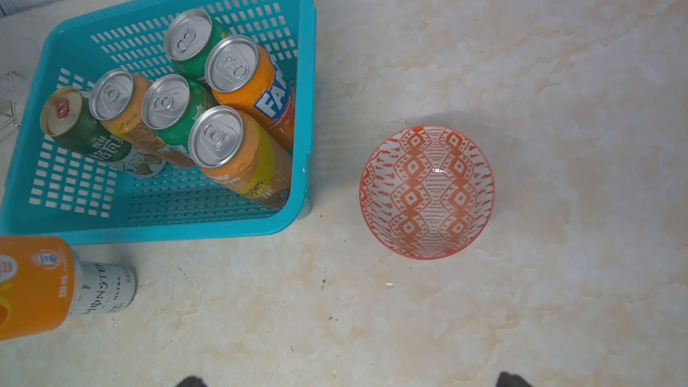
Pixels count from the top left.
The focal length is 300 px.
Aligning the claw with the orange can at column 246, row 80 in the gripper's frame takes 10 cm left and 6 cm up.
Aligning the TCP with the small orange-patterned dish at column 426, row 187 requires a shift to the right.
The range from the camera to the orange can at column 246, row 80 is 26 cm.
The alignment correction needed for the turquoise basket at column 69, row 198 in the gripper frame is 35 cm left and 6 cm down.
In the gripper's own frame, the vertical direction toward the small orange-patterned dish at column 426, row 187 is down.
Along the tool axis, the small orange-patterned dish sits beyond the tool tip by 22 cm.
